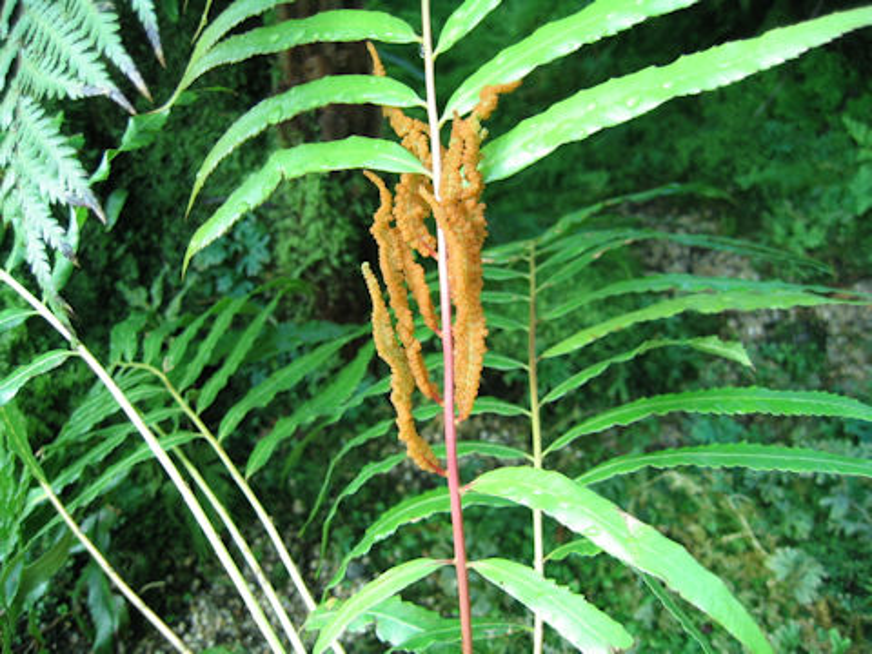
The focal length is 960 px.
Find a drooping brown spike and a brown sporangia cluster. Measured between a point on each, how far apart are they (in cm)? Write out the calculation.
Drooping brown spike: pixel (398, 286), depth ~ 35.2 cm
Brown sporangia cluster: pixel (407, 269), depth ~ 35.9 cm
Offset in the image plane ~ 0.7 cm
Depth offset = 35.9 - 35.2 = 0.7 cm
Straight-line distance = sqrt(offset in the image plane**2 + depth offset**2) = sqrt(0.7**2 + 0.7**2) = 1.0 cm
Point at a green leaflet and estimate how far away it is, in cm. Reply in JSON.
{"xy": [691, 304], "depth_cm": 47.2}
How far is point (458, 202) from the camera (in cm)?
33.9
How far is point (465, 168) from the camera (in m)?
0.34
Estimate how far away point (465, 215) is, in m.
0.34
